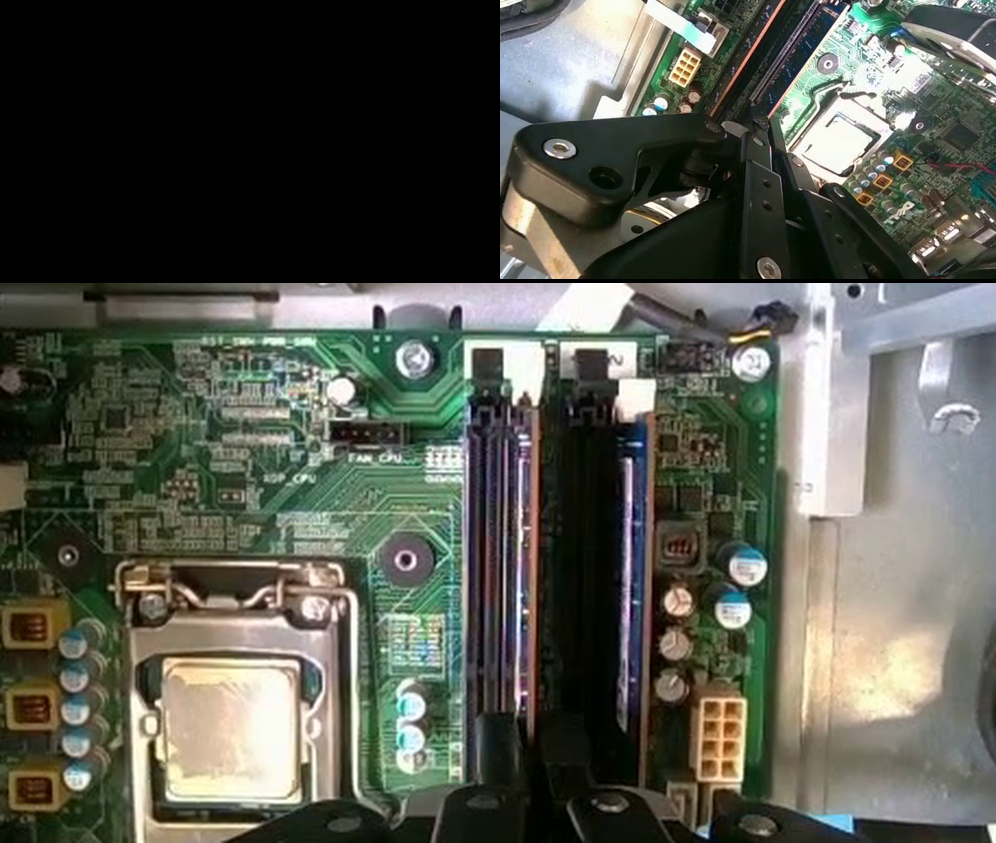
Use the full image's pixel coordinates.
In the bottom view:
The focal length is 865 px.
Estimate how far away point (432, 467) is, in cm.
18.8
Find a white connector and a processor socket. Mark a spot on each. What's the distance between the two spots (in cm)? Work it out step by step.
White connector: at (718, 742), depth: about 18.2 cm
Processor socket: at (228, 728), depth: about 18.9 cm
Gap across the image: about 10.6 cm
Depth gap = 18.9 - 18.2 = 0.7 cm
Straight-line distance = sqrt(gap across the image^2 + depth gap^2) = sqrt(10.6^2 + 0.7^2) = 10.6 cm
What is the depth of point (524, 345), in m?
0.17
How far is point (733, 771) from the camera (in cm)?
18.3
